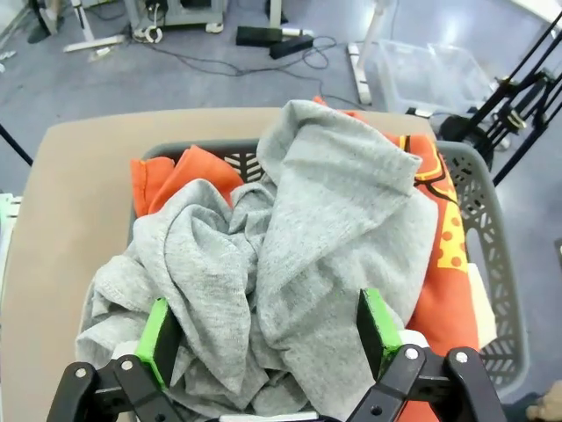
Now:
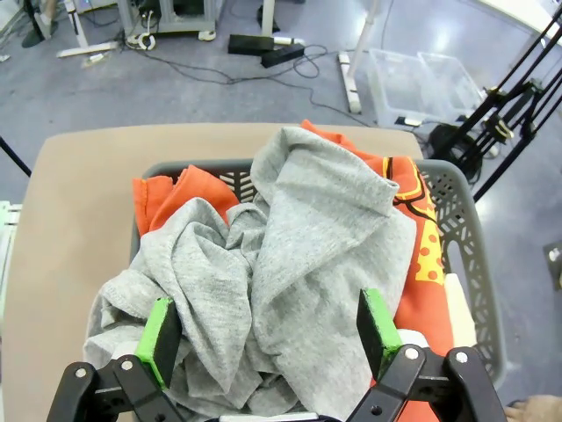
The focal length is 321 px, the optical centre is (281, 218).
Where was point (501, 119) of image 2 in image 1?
[514, 109]
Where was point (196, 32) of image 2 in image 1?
[203, 25]
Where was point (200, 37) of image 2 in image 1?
[208, 29]
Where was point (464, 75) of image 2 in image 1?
[475, 66]
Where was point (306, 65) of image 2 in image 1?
[315, 56]
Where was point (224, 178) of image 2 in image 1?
[229, 159]
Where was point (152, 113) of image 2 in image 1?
[160, 106]
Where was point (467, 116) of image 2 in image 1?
[478, 108]
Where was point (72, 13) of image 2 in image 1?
[77, 8]
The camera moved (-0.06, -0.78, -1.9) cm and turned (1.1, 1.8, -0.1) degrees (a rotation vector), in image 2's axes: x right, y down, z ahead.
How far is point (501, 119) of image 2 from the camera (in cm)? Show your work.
Same point in image 1: (514, 109)
Lens distortion: too large to triangulate
Depth by eye ~ 81.9 cm
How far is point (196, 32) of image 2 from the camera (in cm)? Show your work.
Same point in image 1: (203, 25)
Lens distortion: too large to triangulate
Depth by eye ~ 181.8 cm
